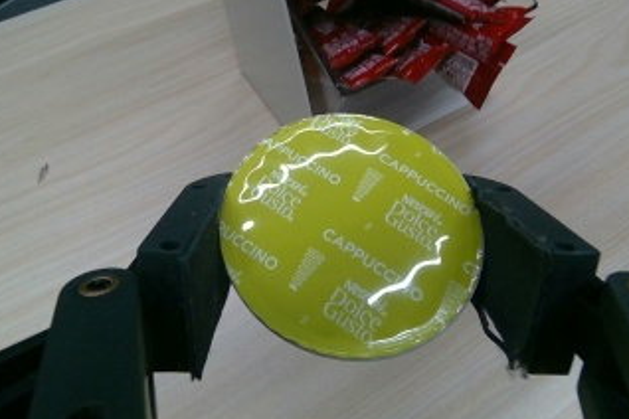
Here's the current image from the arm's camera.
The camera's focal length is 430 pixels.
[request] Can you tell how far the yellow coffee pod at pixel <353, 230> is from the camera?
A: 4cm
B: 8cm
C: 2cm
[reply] B: 8cm
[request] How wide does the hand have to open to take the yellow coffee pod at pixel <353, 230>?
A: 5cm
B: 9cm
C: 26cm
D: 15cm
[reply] A: 5cm
